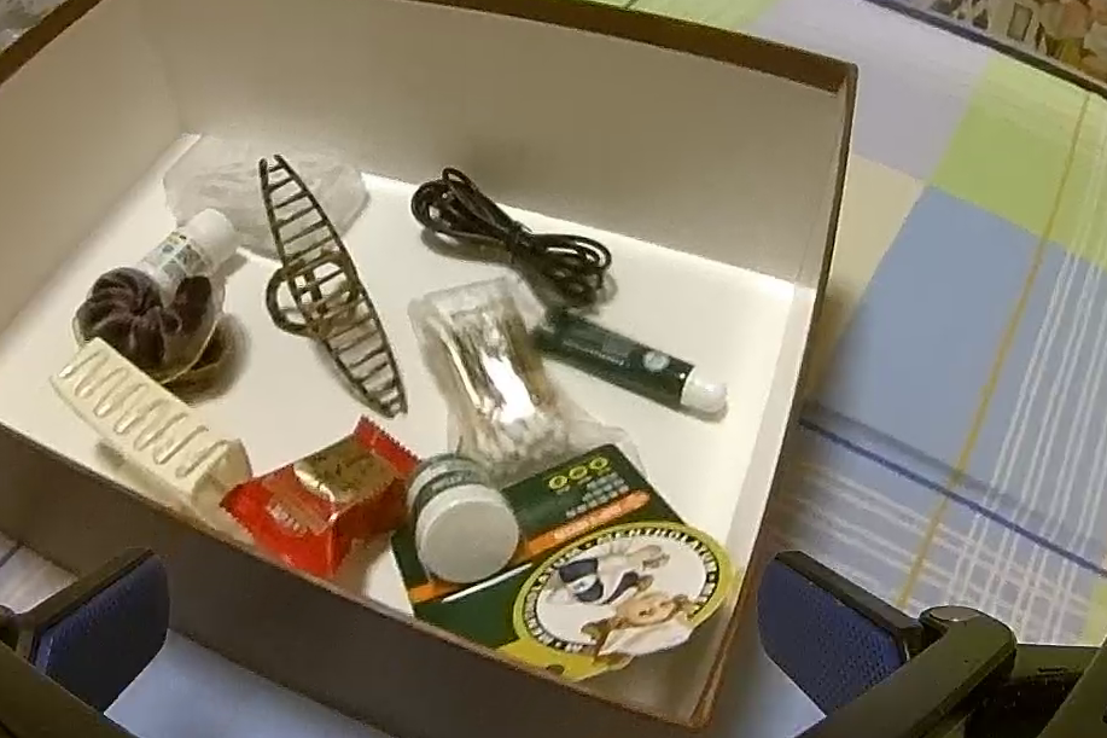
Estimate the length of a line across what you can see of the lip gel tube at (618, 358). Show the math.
Actual size: about 8.1 cm
Opposite edges: (541, 326), (725, 404)
Size in pixels = sqrt((725 - 541)^2 + (404 - 326)^2) = 200 px
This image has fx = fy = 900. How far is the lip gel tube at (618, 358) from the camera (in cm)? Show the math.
Depth = focal length * actual size / size in pixels = 900 * 8.1 / 200 = 36.5 cm
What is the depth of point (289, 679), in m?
0.27
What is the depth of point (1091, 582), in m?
0.28
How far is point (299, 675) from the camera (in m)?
0.26
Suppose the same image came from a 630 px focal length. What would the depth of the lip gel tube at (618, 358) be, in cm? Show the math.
Depth = focal length * actual size / size in pixels = 630 * 8.1 / 200 = 25.5 cm
